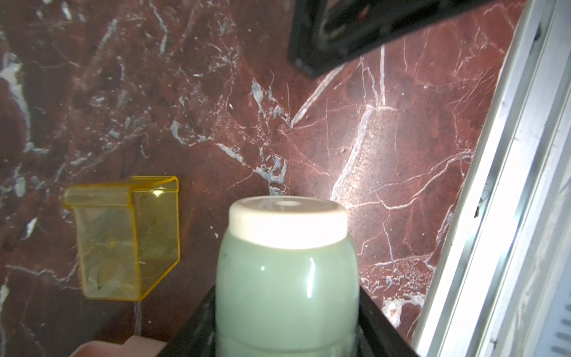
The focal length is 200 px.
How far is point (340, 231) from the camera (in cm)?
6.8
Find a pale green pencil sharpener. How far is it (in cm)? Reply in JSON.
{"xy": [286, 278], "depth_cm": 6.0}
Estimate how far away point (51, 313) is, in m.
0.146
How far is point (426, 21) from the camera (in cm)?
5.8
